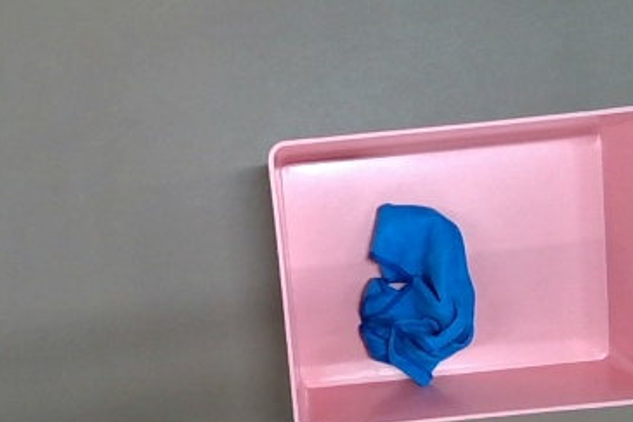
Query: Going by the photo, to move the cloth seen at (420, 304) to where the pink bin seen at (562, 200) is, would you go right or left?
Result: right
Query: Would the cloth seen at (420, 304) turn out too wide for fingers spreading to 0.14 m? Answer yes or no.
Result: No.
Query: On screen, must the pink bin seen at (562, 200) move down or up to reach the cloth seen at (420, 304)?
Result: down
